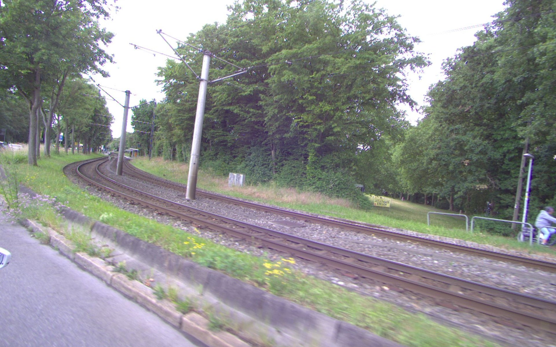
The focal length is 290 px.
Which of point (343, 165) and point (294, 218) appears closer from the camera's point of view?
point (294, 218)

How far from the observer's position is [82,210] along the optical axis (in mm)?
6056

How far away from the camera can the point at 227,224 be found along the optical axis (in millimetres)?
8528

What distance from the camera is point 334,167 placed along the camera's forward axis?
19692 mm

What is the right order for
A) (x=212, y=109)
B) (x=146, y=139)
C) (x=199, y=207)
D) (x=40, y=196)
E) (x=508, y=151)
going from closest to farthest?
(x=40, y=196) → (x=199, y=207) → (x=508, y=151) → (x=212, y=109) → (x=146, y=139)

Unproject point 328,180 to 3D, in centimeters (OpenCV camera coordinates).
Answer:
(334, -8, 1932)

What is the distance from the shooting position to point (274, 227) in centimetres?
878

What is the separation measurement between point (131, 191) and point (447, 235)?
14.1m

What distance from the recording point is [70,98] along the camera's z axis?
36.5 meters

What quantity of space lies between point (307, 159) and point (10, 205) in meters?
15.9

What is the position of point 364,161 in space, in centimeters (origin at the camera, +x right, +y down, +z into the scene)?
(583, -132, 1946)

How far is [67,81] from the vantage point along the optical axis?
34428 mm

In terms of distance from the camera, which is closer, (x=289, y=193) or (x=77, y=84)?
(x=289, y=193)

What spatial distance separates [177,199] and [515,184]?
18282mm

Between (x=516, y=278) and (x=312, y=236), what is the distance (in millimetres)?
4503

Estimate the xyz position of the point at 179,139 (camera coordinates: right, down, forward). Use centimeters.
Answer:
(-1318, -536, 3785)

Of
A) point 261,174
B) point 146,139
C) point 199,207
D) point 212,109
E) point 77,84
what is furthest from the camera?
point 146,139

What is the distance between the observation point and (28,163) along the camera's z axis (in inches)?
626

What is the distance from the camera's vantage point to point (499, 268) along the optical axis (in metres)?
6.01

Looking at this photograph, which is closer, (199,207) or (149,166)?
(199,207)

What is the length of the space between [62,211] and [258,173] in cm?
1818

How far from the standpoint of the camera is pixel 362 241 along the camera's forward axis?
25.4ft

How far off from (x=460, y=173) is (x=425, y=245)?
1477 centimetres
